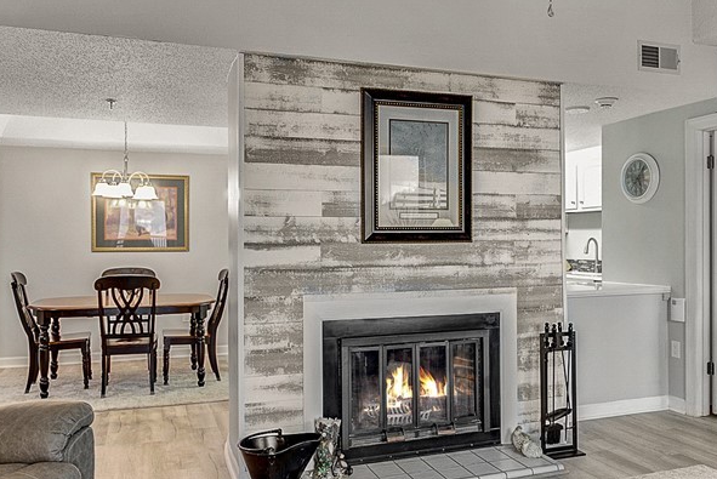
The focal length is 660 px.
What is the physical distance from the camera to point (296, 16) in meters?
3.49

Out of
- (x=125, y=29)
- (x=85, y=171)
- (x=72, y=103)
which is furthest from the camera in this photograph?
(x=85, y=171)

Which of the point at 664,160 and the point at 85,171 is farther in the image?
the point at 85,171

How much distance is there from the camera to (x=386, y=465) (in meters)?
3.67

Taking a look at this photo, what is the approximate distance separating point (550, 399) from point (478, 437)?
0.56 metres

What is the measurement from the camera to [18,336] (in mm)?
7167

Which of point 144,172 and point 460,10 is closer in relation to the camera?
point 460,10

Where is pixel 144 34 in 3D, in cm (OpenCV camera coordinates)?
(-103, -99, 328)

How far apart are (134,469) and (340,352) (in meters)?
1.37

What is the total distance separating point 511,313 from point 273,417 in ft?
5.09

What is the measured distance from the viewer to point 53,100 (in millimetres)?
4749

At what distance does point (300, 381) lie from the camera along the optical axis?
3631 mm

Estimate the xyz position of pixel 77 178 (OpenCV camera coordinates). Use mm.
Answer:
(-3108, -668, 7501)

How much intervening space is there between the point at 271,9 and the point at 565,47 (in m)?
1.84

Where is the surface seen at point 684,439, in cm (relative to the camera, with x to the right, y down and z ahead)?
(213, 131, 417)

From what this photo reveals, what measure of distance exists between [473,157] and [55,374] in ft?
15.1

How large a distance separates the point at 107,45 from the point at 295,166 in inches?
43.5

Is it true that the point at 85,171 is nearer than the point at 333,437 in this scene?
No

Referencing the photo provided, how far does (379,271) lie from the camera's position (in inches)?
150

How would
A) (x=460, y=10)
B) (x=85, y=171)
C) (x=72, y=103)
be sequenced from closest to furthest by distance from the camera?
1. (x=460, y=10)
2. (x=72, y=103)
3. (x=85, y=171)

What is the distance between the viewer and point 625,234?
547 centimetres

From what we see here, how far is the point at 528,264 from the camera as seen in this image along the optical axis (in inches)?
162

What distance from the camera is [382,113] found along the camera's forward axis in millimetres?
3790
